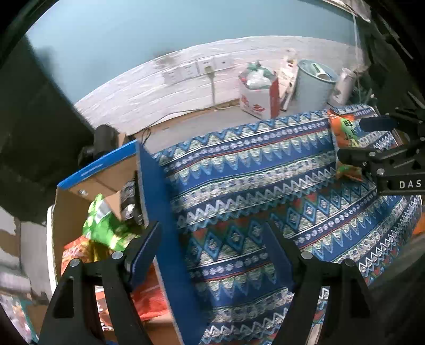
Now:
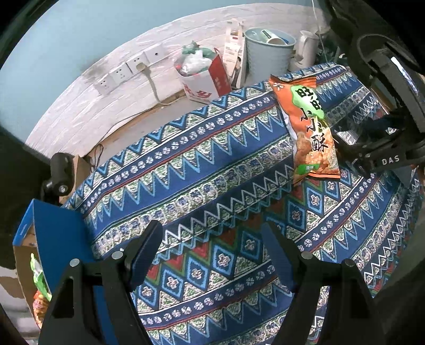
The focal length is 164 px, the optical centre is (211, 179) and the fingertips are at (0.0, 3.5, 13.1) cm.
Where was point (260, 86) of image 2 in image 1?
[319, 113]
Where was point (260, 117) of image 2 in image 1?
[318, 134]
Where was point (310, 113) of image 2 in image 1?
[349, 136]
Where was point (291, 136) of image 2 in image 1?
[334, 149]
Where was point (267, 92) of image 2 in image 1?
[323, 118]
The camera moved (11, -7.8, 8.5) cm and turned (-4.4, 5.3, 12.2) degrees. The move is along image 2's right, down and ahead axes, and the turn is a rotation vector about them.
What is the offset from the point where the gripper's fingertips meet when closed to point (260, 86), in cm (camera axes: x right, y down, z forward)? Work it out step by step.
Match in image 1: (319, 113)
Lens distortion: too large to triangulate
Depth ≈ 23.2 cm
Right of the camera ≈ 8.1 cm
Down from the camera ≈ -15.3 cm
Offset = (right, down, depth) − fingertips = (8.1, -15.3, 23.2) − (0.0, 3.5, 13.1) = (8.1, -18.8, 10.1) cm
Between the fingers? no
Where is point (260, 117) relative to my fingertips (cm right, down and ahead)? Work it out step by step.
Match in image 1: (318, 134)
Lens distortion: too large to triangulate
Depth ≈ 22.7 cm
Right of the camera ≈ 7.4 cm
Down from the camera ≈ -9.3 cm
Offset = (right, down, depth) − fingertips = (7.4, -9.3, 22.7) − (0.0, 3.5, 13.1) = (7.4, -12.8, 9.6) cm
Between the fingers? no
